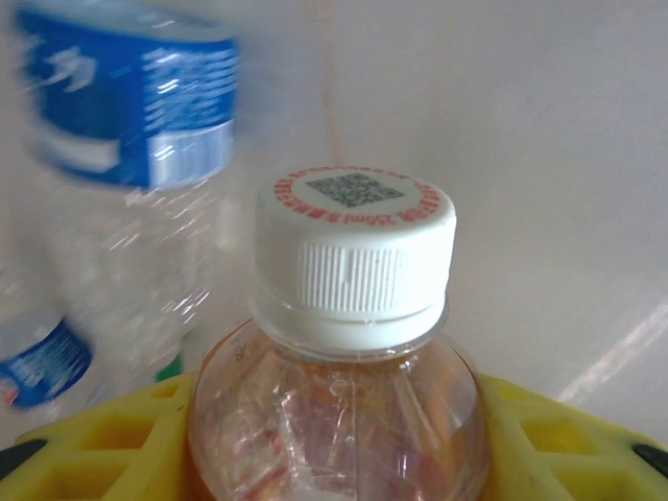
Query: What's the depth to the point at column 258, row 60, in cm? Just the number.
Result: 14.9
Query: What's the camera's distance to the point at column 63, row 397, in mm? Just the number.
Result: 272
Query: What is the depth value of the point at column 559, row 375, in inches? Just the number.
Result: 5.9
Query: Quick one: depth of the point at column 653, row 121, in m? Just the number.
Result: 0.108
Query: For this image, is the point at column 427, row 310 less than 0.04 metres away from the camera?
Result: no
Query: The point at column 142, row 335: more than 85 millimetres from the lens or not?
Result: yes
